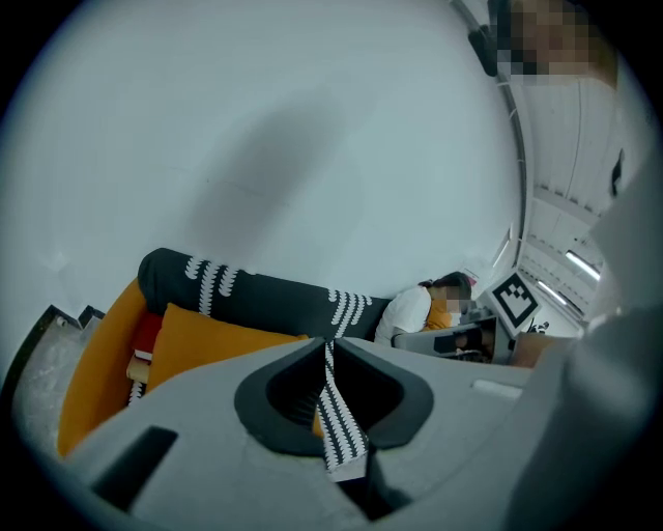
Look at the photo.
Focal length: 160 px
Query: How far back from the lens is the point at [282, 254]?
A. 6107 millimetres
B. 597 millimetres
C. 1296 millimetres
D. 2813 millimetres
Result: B
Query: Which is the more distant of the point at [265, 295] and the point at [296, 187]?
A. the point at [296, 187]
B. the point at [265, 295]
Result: B
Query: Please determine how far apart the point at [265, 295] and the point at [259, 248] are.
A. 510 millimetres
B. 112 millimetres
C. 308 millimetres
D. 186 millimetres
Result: D
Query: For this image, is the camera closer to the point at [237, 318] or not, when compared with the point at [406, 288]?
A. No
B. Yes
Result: B
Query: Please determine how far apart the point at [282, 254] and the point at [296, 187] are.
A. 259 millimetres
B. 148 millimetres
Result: A
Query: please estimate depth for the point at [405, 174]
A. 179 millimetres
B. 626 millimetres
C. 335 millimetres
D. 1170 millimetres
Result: B
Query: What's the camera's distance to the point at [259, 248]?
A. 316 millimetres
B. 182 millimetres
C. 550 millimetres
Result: C
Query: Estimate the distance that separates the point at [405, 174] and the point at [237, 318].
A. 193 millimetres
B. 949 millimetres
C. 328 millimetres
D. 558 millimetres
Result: B
